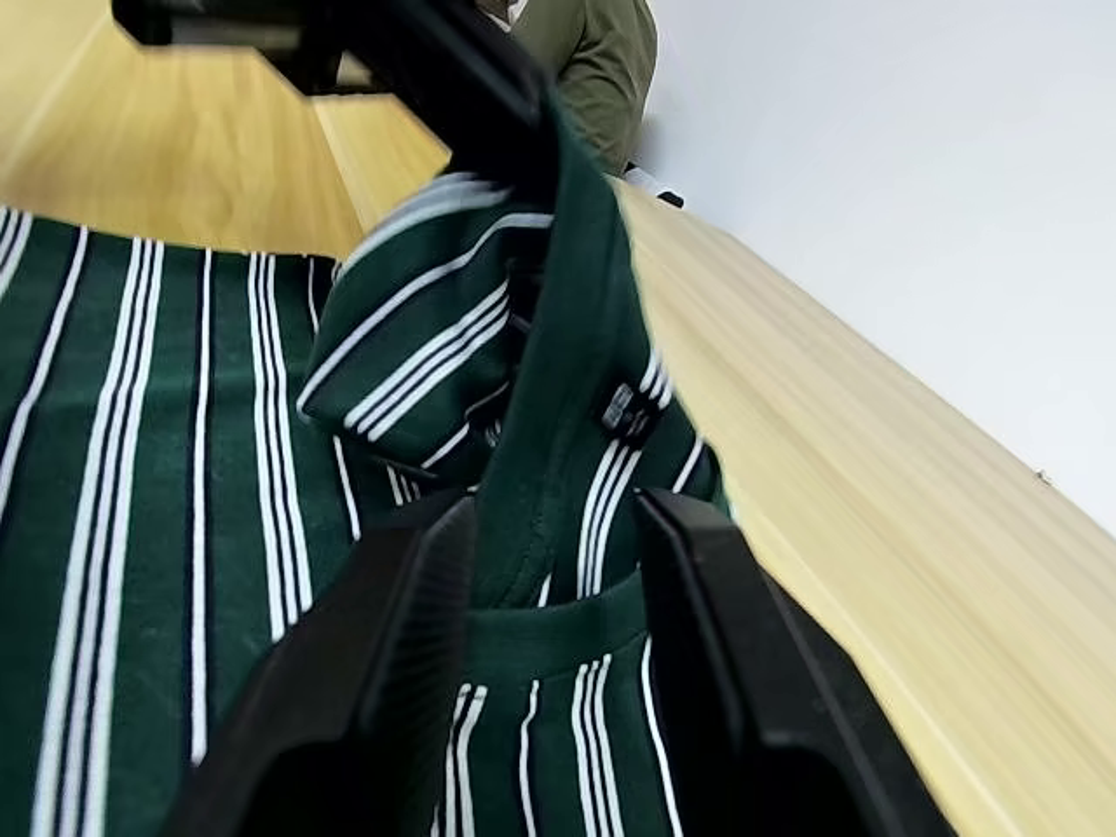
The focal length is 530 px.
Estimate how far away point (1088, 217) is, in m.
0.644
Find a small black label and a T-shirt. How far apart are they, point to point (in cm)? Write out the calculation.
Small black label: pixel (630, 414), depth ≈ 14.7 cm
T-shirt: pixel (180, 515), depth ≈ 13.1 cm
Gap across the image ≈ 11.6 cm
Depth gap = 14.7 − 13.1 = 1.6 cm
Total distance = √(gap across the image² + depth gap²) = √(11.6² + 1.6²) = 11.7 cm
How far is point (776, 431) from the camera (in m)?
0.371
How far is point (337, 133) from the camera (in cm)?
41.8
